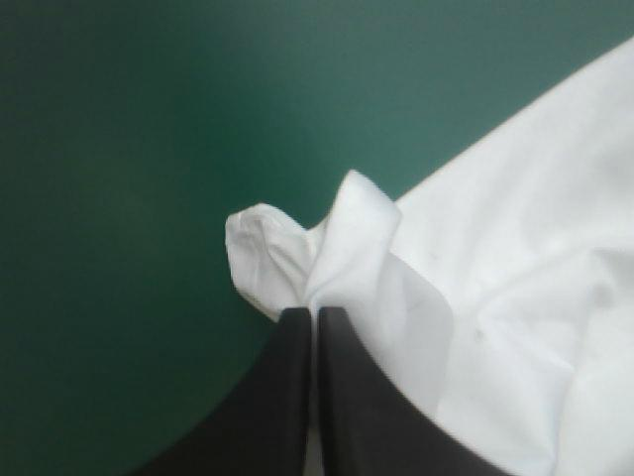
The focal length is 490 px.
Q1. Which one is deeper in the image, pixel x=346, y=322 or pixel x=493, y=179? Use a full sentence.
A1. When pixel x=493, y=179 and pixel x=346, y=322 are compared by camera distance, the farther is pixel x=493, y=179.

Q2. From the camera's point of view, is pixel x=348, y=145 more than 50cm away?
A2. nope

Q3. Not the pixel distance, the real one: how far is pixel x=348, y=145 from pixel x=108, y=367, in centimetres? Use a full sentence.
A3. Going straight from pixel x=348, y=145 to pixel x=108, y=367 covers 17.0cm.

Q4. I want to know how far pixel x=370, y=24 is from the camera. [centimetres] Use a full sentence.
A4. The estimated depth of pixel x=370, y=24 from the camera is 25.7cm.

